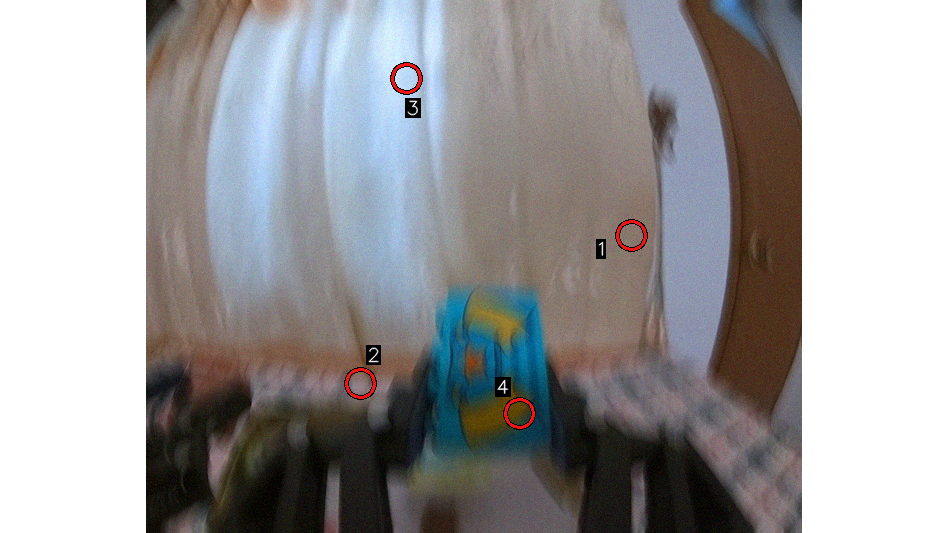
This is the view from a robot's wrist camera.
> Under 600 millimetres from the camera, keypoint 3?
yes
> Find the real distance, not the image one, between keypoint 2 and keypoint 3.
Around 435 millimetres, point to point.
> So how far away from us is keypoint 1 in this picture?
Roughly 359 millimetres from the viewpoint.
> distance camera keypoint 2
The camera is 367 millimetres from keypoint 2.
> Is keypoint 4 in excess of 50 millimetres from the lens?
yes
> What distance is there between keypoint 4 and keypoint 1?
About 363 millimetres apart.
